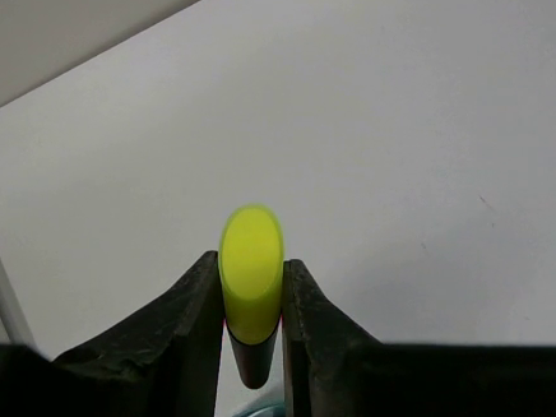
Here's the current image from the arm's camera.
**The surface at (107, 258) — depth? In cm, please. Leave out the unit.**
41.3

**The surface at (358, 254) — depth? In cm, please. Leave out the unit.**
40.1

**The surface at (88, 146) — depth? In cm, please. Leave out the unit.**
44.8

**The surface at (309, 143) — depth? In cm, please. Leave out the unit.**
43.6

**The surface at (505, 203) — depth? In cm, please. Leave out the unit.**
40.8

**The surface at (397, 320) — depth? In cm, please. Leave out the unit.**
38.3

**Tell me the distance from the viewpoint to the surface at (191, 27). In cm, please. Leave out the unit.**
48.3

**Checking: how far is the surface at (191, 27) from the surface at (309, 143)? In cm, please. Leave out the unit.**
16.8

